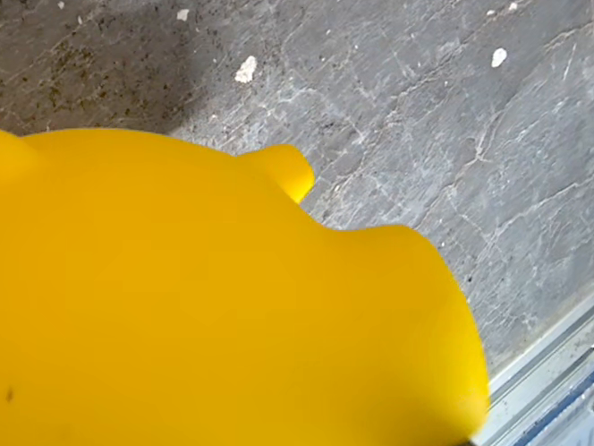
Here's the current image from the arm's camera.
<question>How far off is point x=129, y=26 from whoever took this picture?
A. 13.8 centimeters B. 7.2 centimeters C. 26.4 centimeters D. 50.7 centimeters</question>
<answer>A.</answer>
<question>How far off is point x=125, y=88 from whoever took this picture?
A. 43.2 centimeters B. 74.8 centimeters C. 25.0 centimeters D. 14.5 centimeters</question>
<answer>D.</answer>
<question>How far off is point x=51, y=60 from whoever took this picture?
A. 4.7 centimeters B. 7.8 centimeters C. 20.9 centimeters D. 12.8 centimeters</question>
<answer>D.</answer>
